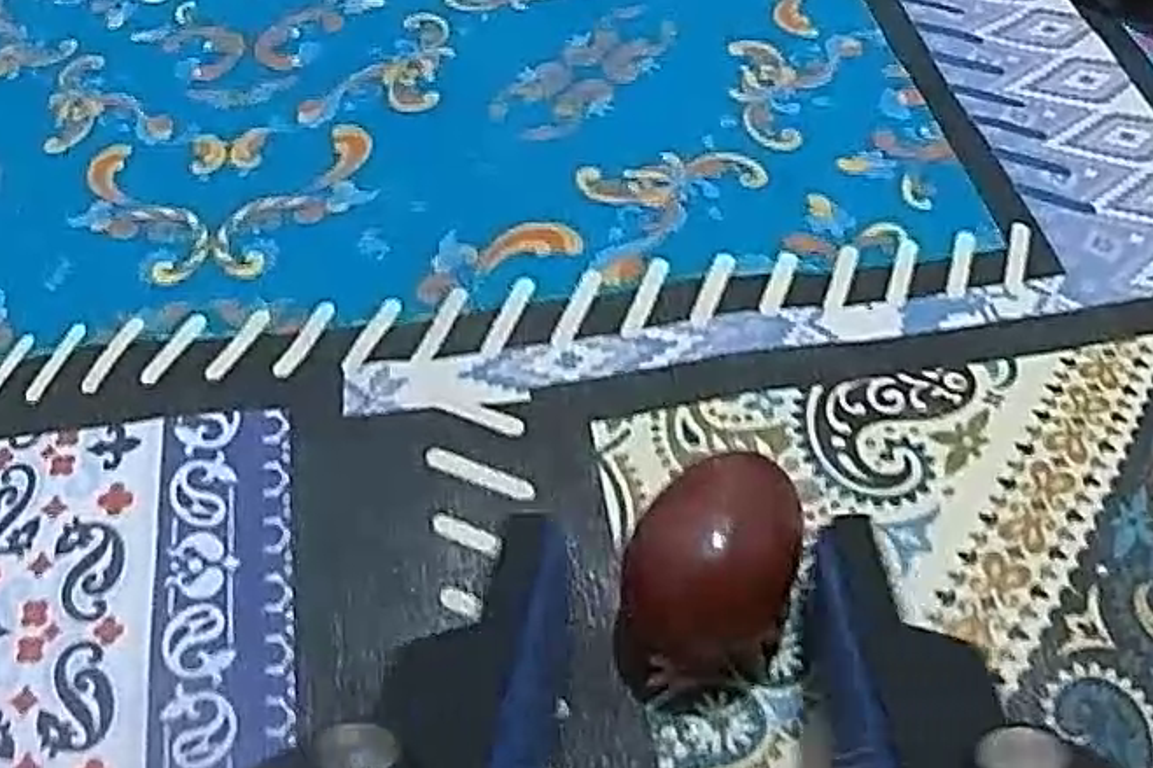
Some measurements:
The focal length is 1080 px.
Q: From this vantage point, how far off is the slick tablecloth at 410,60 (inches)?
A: 7.8 inches
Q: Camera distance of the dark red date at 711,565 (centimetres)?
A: 11.1 centimetres
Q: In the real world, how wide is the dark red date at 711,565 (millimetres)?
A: 19 millimetres
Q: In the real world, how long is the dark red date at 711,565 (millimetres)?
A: 28 millimetres
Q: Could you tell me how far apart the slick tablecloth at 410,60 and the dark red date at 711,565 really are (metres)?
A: 0.127 metres
